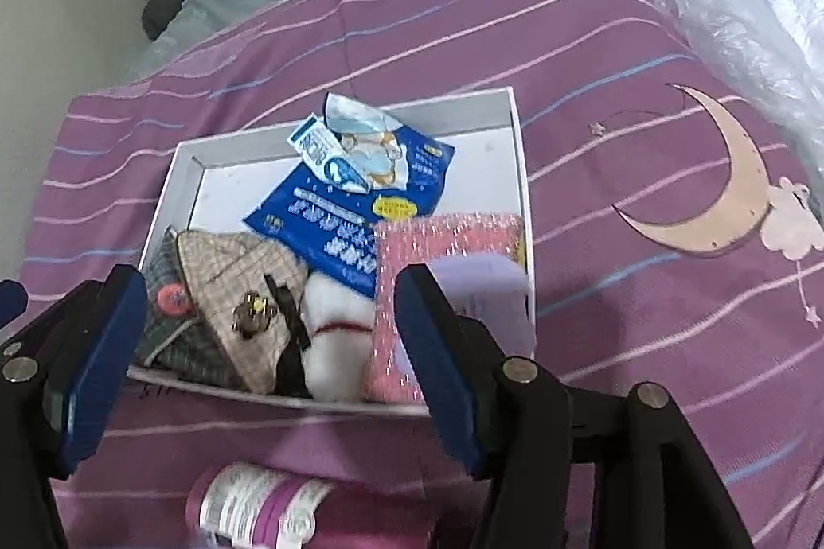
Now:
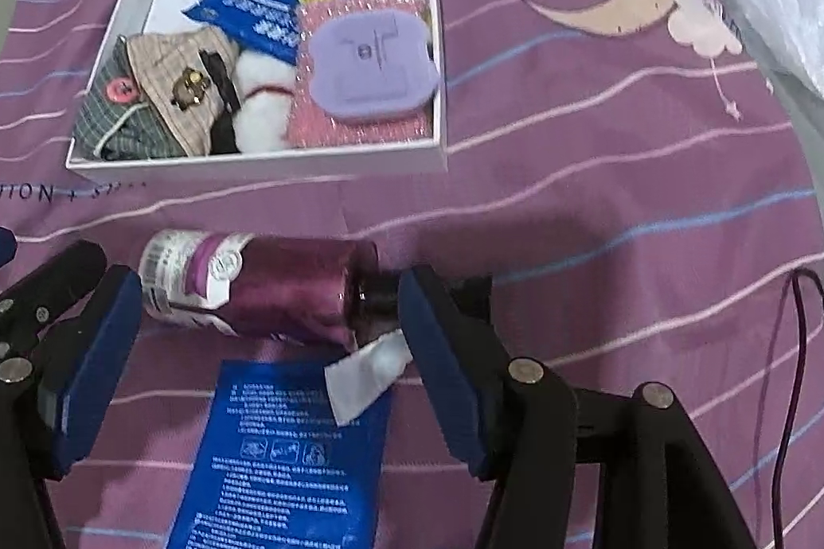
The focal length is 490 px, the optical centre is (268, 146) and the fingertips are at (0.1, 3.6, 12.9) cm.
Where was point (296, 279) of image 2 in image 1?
[370, 534]
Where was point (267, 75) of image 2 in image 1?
[341, 310]
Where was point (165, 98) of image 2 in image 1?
[225, 322]
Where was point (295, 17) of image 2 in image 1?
[371, 235]
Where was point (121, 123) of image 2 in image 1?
[174, 337]
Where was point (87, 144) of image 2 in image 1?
[137, 353]
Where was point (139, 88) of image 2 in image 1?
[194, 302]
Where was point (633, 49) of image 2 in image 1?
[726, 268]
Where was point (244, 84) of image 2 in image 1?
[314, 317]
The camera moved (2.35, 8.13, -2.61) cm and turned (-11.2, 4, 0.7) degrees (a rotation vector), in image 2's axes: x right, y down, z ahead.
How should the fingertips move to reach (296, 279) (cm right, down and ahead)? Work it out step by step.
Same point in image 1: (370, 534)
Lens distortion: too large to triangulate
Depth ~ 21.4 cm
Right of the camera ~ 1.3 cm
Down from the camera ~ 6.0 cm
Offset = (right, down, depth) - fingertips = (1.3, 6.0, 21.4) - (0.1, 3.6, 12.9) = (1.2, 2.4, 8.5) cm
Between the fingers? no
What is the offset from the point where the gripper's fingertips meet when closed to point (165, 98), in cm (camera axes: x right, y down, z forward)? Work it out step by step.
Same point in image 1: (225, 322)
Lens distortion: too large to triangulate
Depth ~ 31.5 cm
Right of the camera ~ -6.8 cm
Down from the camera ~ -3.1 cm
Offset = (right, down, depth) - fingertips = (-6.8, -3.1, 31.5) - (0.1, 3.6, 12.9) = (-6.9, -6.7, 18.6) cm
Between the fingers? no
